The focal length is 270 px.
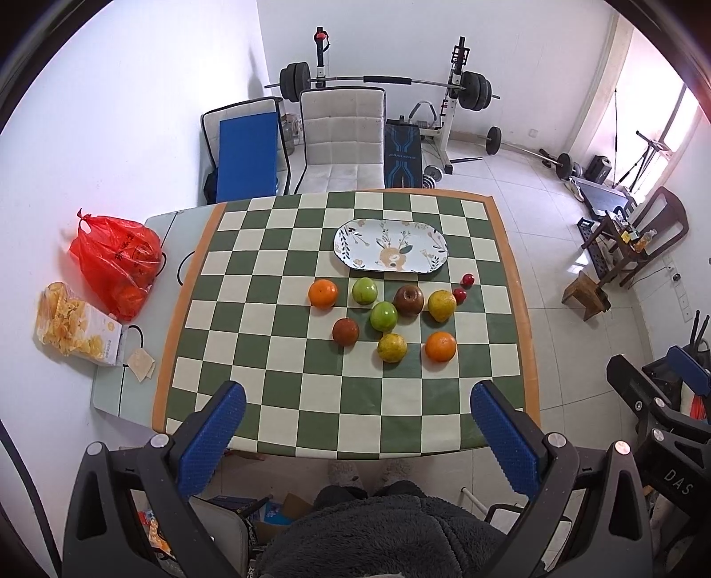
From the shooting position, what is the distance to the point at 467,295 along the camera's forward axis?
2.004ft

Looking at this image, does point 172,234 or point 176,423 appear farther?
point 172,234

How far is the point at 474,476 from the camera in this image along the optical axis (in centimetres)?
99.8

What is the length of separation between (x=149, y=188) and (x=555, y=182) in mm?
3159

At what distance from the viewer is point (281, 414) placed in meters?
0.496

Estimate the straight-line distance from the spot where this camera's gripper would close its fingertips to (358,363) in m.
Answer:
0.422

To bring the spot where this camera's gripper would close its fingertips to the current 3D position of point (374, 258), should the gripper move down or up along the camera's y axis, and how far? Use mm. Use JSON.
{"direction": "up", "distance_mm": 138}

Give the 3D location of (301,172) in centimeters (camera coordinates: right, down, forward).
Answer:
(-29.7, -69.2, 132.1)

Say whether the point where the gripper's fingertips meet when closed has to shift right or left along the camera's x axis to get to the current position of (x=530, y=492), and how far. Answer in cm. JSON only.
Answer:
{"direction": "right", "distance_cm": 5.5}

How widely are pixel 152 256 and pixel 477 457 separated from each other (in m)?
1.503

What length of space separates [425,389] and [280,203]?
0.636m

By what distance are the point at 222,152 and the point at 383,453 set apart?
4.426 feet

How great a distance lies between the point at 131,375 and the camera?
511 millimetres

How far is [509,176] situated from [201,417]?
263.4 centimetres

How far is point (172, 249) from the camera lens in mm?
689

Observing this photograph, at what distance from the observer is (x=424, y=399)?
0.508 meters

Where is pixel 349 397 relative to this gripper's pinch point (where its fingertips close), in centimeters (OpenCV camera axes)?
(-1.6, 15.3, 38.1)

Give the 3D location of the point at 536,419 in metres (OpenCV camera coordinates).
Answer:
(0.401, 0.263, 0.473)

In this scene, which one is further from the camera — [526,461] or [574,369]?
[574,369]

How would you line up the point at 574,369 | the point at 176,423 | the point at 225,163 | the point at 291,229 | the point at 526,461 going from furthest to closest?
1. the point at 574,369
2. the point at 225,163
3. the point at 291,229
4. the point at 176,423
5. the point at 526,461

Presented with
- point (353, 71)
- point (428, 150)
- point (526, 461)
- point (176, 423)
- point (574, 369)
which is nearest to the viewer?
point (526, 461)

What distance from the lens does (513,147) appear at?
2.156m

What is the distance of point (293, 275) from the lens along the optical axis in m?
0.637

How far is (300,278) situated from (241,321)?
17.1 centimetres

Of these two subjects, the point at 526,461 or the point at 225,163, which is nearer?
the point at 526,461

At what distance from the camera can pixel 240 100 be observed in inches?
51.86

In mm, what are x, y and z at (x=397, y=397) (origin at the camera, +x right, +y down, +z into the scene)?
(78, 189, 511)
